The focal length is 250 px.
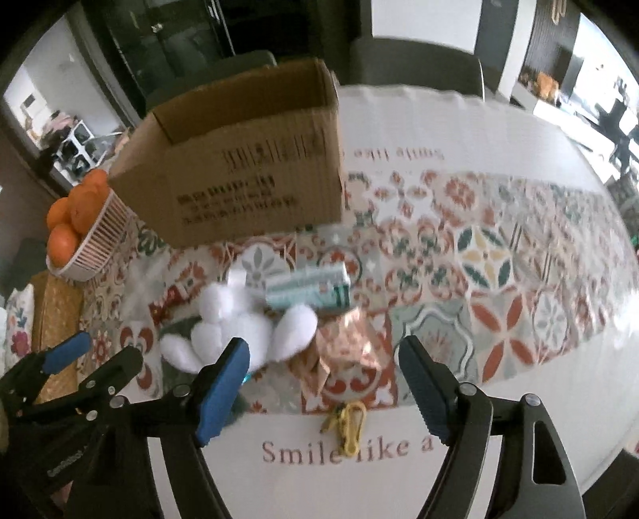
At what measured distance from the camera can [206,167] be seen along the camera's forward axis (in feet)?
0.580

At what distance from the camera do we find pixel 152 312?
25.0cm

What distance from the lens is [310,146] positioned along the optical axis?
0.570 ft

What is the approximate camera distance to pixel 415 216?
0.283 metres

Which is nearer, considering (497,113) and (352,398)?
(352,398)

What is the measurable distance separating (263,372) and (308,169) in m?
0.198

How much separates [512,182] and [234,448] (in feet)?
1.764

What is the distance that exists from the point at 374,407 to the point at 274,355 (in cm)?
10.8

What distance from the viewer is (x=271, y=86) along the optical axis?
228mm

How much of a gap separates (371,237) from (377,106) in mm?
308

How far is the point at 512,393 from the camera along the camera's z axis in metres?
0.190

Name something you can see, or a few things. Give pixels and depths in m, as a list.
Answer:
- patterned tablecloth (499, 256): 0.253 m
- crumpled copper wrapper (346, 347): 0.205 m

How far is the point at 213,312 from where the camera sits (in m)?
0.195

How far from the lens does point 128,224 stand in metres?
0.335

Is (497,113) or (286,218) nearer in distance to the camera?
(286,218)

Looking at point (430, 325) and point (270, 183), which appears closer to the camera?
point (270, 183)

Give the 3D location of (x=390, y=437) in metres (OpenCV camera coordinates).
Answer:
(0.066, 0.158, 0.195)

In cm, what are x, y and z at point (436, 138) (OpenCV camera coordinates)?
(19.4, -23.4, 34.2)
